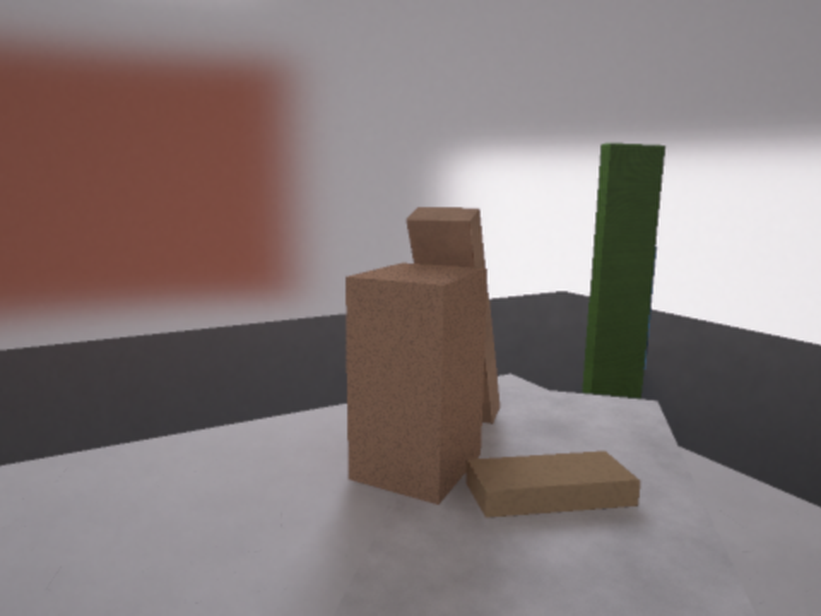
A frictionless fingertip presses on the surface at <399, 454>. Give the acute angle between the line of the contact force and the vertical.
90°
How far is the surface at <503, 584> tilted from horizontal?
0°
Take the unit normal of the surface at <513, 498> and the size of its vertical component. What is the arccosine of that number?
89°
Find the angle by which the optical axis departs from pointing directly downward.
78°
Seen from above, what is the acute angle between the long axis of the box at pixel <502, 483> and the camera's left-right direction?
11°
